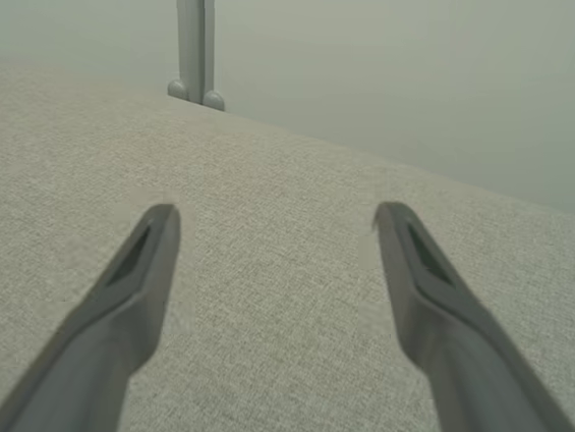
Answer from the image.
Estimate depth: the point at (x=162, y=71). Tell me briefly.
About 0.783 meters from the camera.

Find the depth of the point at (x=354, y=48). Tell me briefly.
I'd say 0.625 meters.

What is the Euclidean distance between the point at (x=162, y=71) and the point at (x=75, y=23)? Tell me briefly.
Around 0.195 meters.

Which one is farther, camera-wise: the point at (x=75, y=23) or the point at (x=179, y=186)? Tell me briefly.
I'd go with the point at (x=75, y=23).

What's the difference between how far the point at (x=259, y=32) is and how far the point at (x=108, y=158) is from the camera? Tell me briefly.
About 0.357 meters.

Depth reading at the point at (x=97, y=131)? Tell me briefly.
0.360 meters or so.

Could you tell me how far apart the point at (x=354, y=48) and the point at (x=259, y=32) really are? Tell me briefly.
I'd say 0.142 meters.

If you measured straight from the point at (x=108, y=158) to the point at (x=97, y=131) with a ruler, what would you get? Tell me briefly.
Approximately 0.050 meters.

